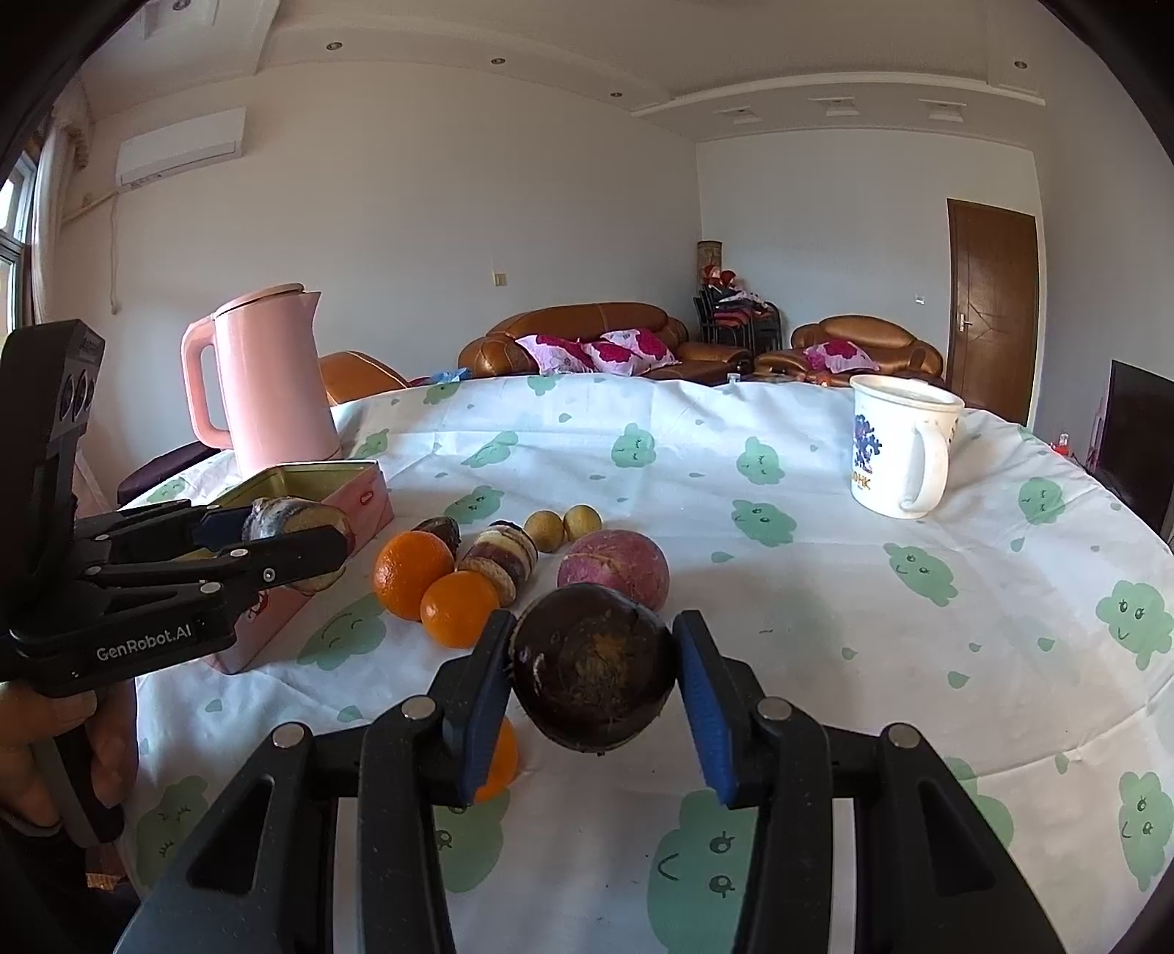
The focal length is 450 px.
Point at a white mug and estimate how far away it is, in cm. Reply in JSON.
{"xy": [899, 445], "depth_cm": 26.7}
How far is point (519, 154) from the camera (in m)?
2.53
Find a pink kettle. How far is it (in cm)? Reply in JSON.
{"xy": [268, 382], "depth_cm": 38.8}
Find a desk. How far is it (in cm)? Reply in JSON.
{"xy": [808, 456], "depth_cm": 38.4}
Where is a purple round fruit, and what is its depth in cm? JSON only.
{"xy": [613, 569], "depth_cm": 19.0}
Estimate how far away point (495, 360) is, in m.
2.56
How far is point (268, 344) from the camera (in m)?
0.37
